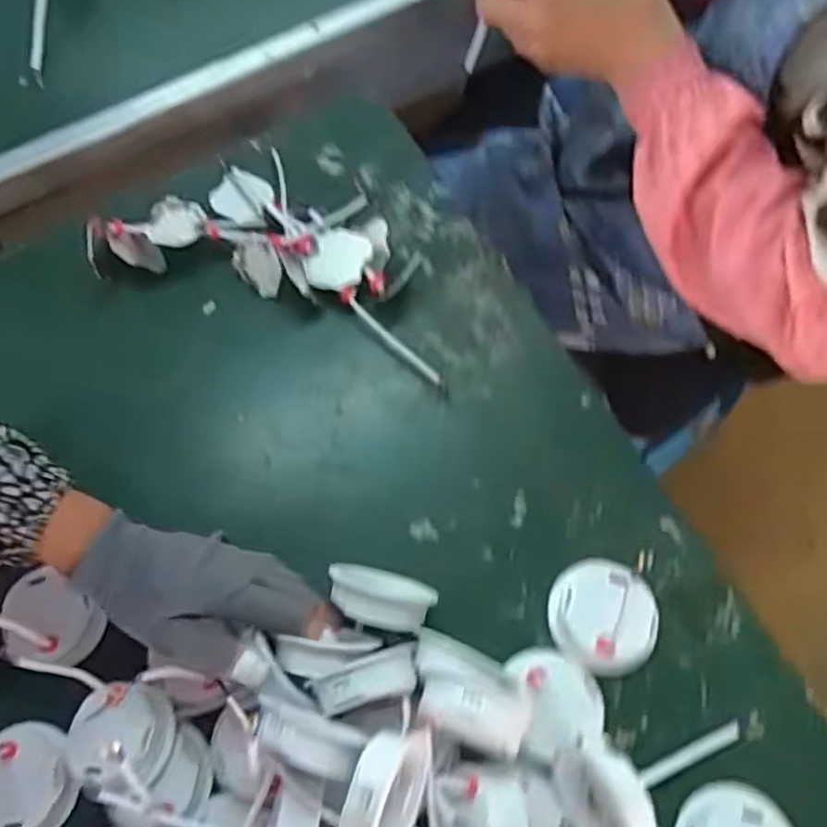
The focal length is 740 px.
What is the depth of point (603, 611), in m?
0.483
